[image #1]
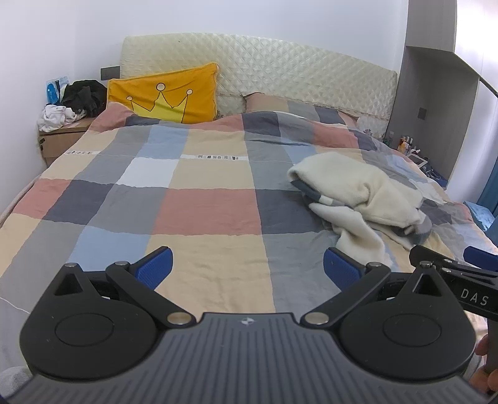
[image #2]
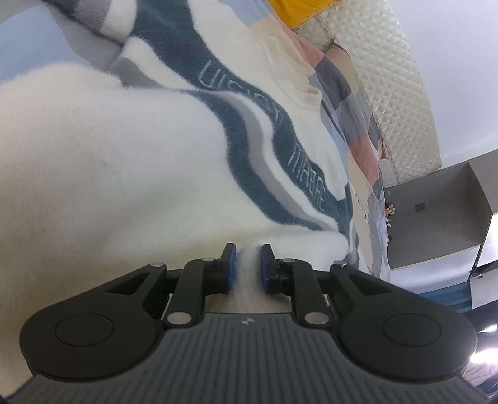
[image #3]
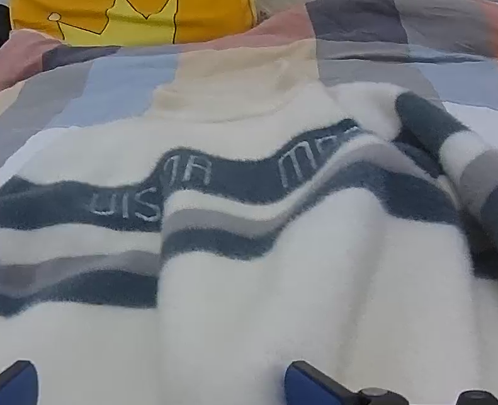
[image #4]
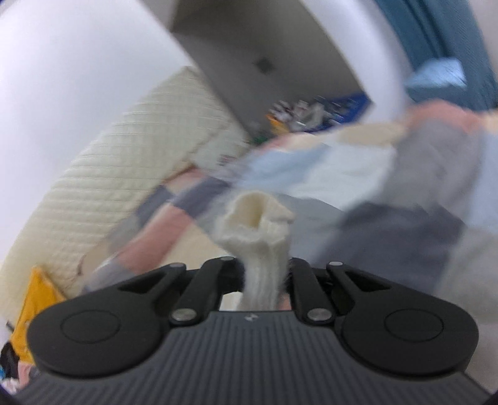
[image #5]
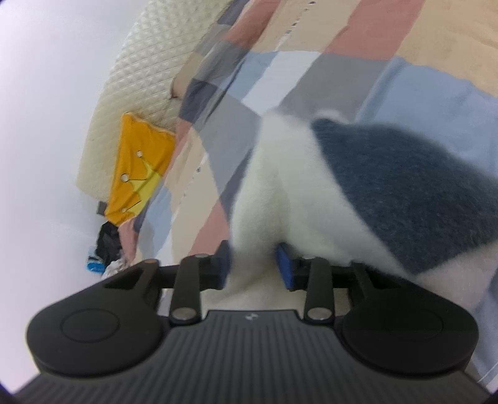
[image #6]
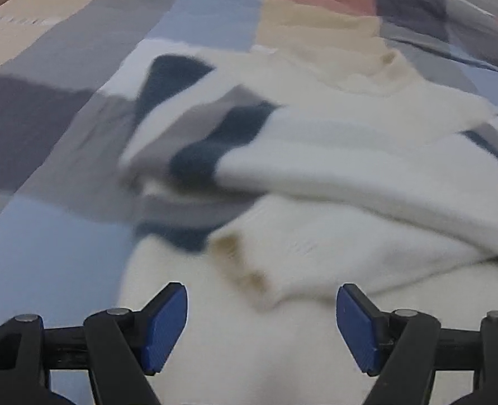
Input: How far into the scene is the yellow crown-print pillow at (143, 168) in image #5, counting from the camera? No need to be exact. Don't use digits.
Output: one hundred one centimetres
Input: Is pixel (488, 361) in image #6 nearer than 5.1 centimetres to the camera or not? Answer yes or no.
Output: no
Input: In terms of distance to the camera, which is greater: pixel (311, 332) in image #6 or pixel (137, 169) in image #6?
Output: pixel (137, 169) in image #6
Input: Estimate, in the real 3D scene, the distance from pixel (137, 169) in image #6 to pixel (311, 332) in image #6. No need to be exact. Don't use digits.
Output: twenty centimetres
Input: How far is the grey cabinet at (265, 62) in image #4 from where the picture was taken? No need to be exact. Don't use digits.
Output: one hundred fourteen centimetres
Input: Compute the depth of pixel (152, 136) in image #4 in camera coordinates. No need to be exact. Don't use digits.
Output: ninety-three centimetres
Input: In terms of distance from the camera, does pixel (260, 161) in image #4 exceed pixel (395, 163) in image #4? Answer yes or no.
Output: yes
